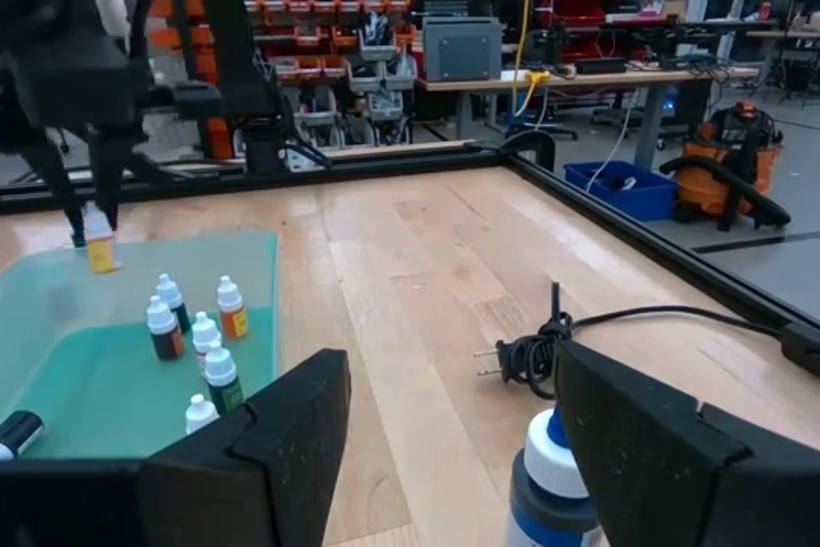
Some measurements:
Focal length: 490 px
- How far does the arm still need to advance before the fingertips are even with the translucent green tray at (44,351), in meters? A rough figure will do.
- 0.23 meters
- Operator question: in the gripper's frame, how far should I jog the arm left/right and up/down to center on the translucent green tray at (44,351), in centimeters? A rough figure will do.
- 29 centimeters to the left, 13 centimeters down
